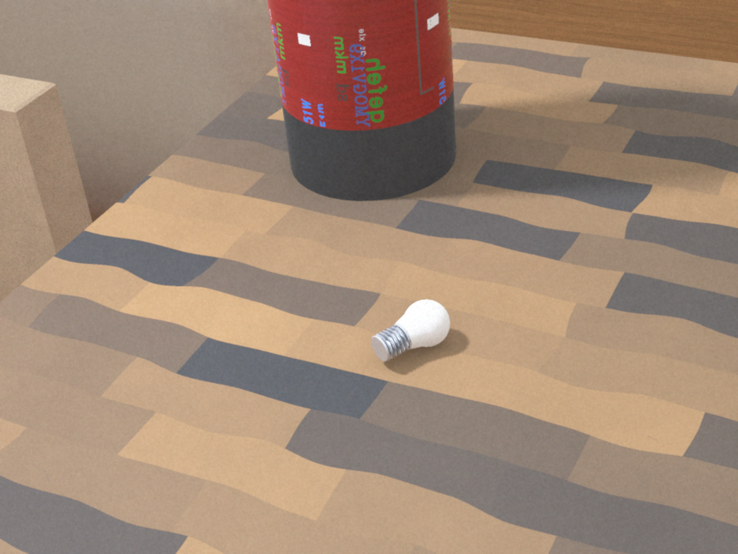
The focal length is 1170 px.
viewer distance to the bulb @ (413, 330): 474 mm.
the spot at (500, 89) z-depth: 669 mm.
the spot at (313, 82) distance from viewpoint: 553 mm.
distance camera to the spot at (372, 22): 529 mm.
